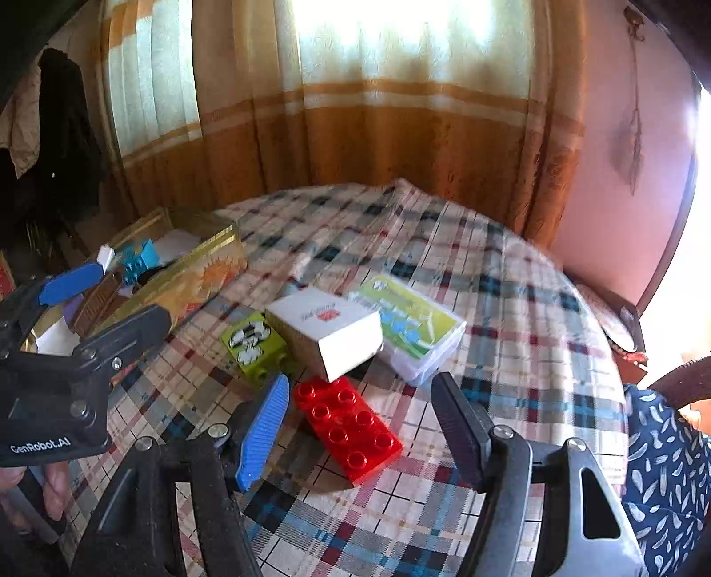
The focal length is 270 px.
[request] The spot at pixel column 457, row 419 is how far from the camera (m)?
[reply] 0.083 m
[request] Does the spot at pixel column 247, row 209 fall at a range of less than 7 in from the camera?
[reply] no
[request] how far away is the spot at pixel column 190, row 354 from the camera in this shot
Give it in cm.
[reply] 18.7 cm
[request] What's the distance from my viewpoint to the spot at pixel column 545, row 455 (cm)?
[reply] 6.1 cm
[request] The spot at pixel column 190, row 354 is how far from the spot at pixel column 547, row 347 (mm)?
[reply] 275 mm
